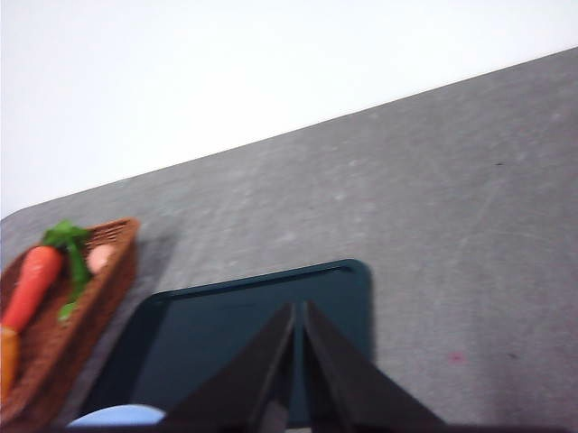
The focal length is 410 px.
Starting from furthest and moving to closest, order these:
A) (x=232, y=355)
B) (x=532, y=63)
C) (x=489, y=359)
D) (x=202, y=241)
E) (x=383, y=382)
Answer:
(x=532, y=63), (x=202, y=241), (x=232, y=355), (x=489, y=359), (x=383, y=382)

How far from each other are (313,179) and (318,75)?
226 millimetres

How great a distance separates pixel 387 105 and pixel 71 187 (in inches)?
28.01

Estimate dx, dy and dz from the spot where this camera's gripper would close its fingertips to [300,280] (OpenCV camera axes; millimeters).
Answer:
(3, 37, 291)

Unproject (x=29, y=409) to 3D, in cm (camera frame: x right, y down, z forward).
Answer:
(-22.4, 16.3, 34.1)

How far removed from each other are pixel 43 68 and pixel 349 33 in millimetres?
571

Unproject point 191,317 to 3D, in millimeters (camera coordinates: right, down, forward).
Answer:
(-109, 108, 426)

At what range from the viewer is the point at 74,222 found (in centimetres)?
78.4

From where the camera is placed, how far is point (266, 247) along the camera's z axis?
0.488 m

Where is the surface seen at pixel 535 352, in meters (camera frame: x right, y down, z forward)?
(0.161, 0.093, 0.276)

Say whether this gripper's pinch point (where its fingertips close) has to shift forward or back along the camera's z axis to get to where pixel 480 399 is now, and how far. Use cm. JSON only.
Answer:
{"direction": "forward", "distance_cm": 14.1}

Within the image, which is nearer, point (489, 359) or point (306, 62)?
point (489, 359)

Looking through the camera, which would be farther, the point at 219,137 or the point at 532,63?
the point at 219,137

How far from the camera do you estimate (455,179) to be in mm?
468

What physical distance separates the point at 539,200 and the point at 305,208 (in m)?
0.260

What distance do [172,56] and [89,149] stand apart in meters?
0.291

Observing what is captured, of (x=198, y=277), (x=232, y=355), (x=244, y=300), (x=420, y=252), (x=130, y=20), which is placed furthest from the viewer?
(x=130, y=20)

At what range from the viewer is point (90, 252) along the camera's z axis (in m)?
0.538

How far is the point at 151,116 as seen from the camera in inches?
31.35

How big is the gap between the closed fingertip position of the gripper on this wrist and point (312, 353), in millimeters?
30

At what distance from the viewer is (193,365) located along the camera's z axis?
371 millimetres

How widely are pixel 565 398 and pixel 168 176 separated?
0.726 metres

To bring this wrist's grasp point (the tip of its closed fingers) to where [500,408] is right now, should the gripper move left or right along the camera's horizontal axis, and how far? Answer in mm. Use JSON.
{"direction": "right", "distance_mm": 127}

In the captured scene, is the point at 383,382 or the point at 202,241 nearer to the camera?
the point at 383,382

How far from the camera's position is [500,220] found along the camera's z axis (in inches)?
15.23

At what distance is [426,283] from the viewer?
0.356 meters

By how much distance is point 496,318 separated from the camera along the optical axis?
12.04 inches
